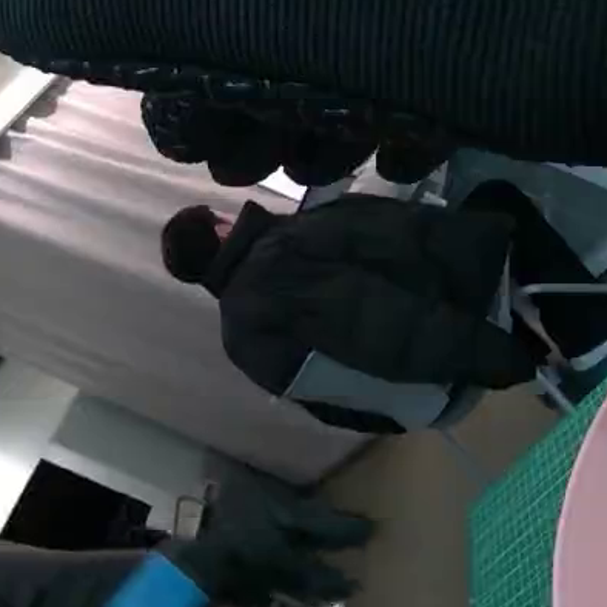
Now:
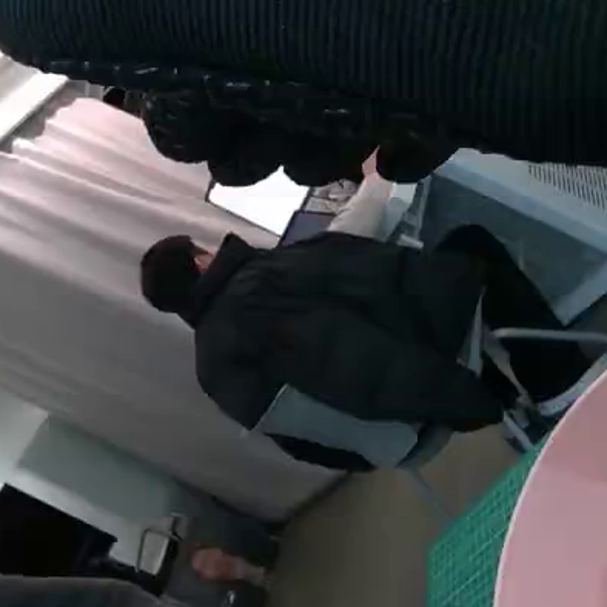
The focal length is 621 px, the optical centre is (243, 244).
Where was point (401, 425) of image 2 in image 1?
[431, 387]
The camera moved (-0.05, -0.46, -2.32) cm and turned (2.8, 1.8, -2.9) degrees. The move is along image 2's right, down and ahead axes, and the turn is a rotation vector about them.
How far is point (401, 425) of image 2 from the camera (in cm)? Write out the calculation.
Match in image 1: (431, 387)
Lens distortion: small
Without the rotation = (431, 387) rotated by (-2.8, -1.8, 2.9) degrees = (404, 427)
Shift in x = 404 - 401 = 3 px, too small to triangulate
Depth by eye ≈ 140.8 cm
